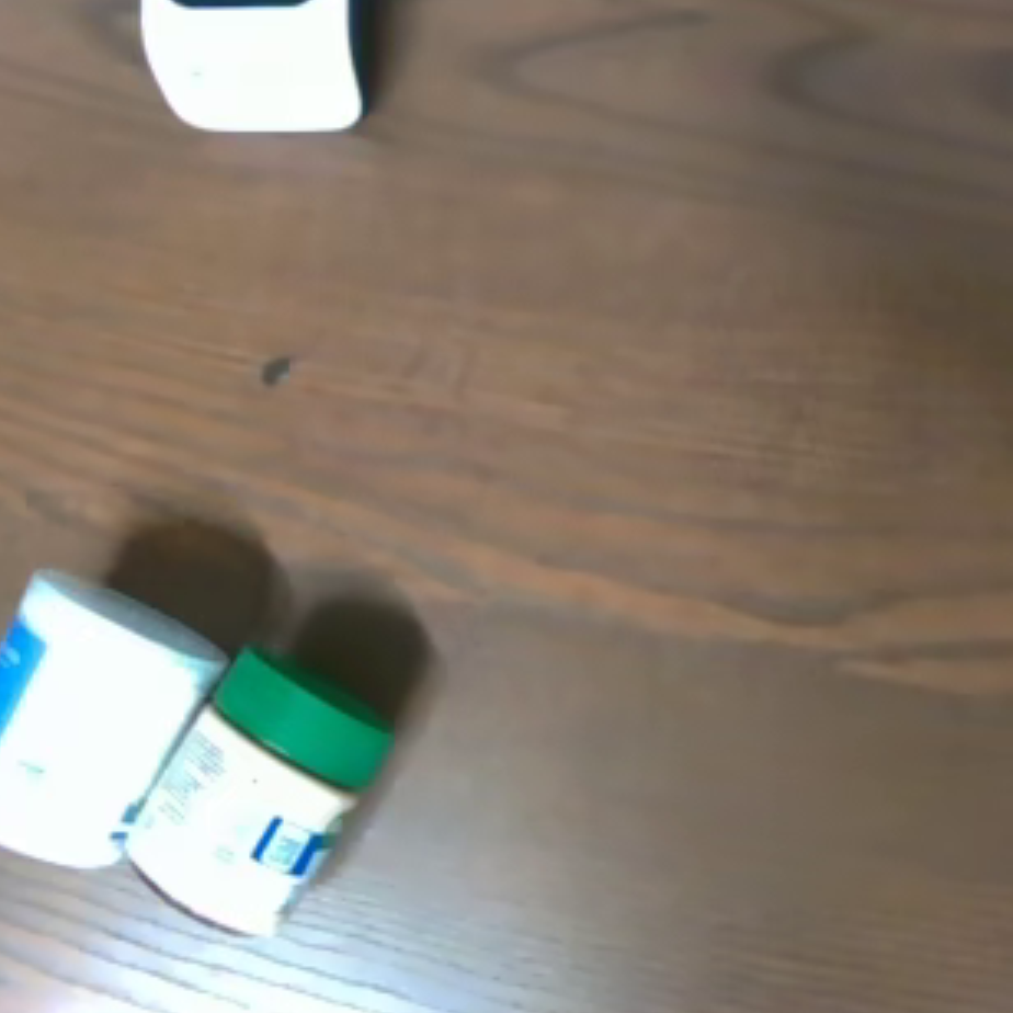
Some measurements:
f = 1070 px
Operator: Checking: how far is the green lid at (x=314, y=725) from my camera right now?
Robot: around 0.380 metres
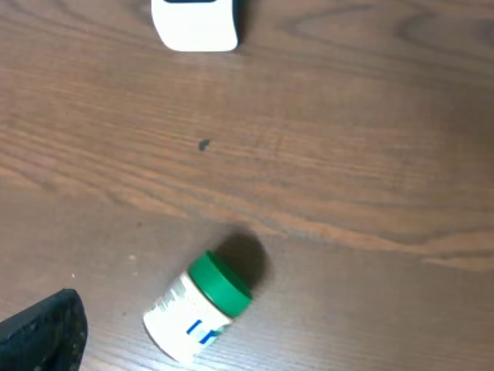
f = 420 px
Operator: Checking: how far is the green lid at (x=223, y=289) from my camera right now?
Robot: around 0.375 metres
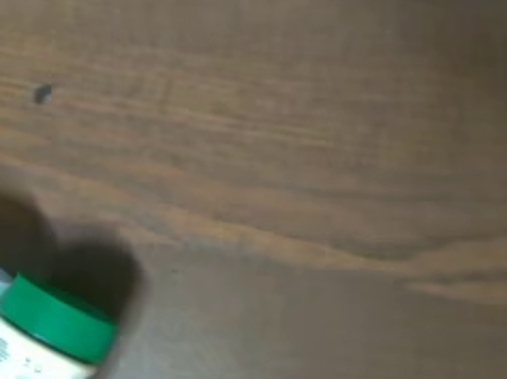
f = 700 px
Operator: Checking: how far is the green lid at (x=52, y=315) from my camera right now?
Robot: around 0.376 metres
